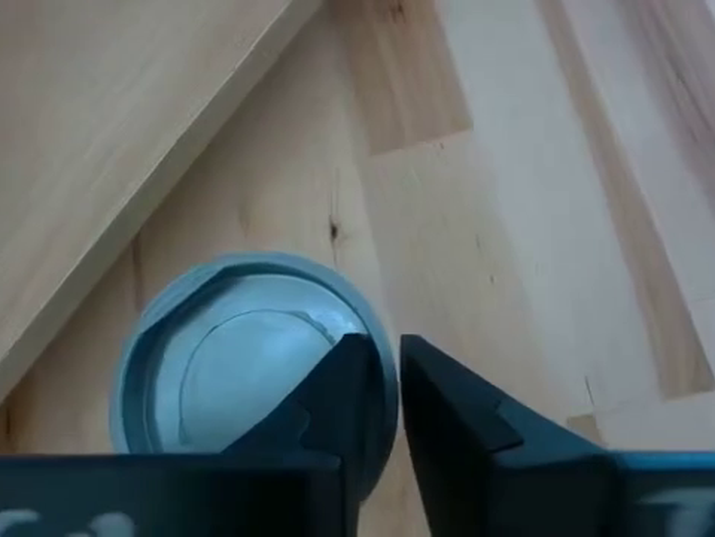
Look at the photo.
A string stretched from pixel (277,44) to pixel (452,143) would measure 6cm.
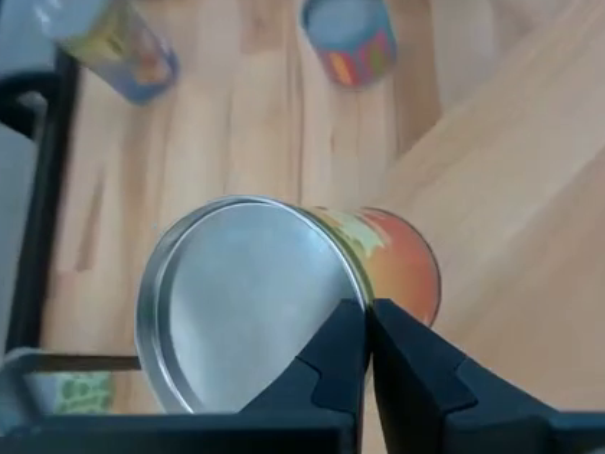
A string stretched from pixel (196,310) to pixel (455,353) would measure 7cm.
